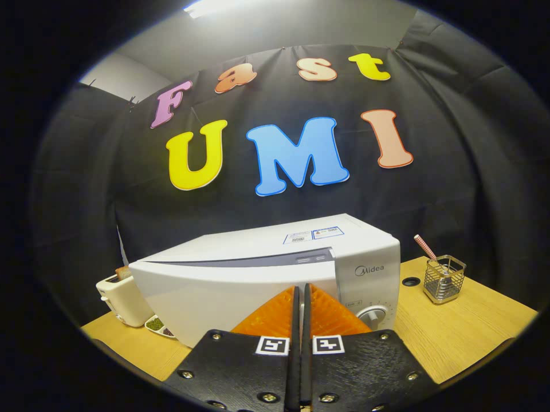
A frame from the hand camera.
Does the camera see point 338,117 at a greater distance than point 175,119?
=> no
The round dial located at 373,316 is how far from the camera?
=> around 16.0cm
From the viewpoint of this shot, is point 306,210 under 41cm away?
=> no
Does point 382,159 or point 183,221 sit farther from the camera?
=> point 183,221
Check whether the distance from the camera to point 208,157 exceeds 30cm.
=> yes
I need the actual distance from point 227,213 to point 338,117, not the on-screen one.
=> around 58.3cm
how far away is point 227,213 from the camera in this shot
=> around 67.7cm
Measure the straight-line distance from the round dial located at 373,316 to point 208,157.
=> around 76.1cm
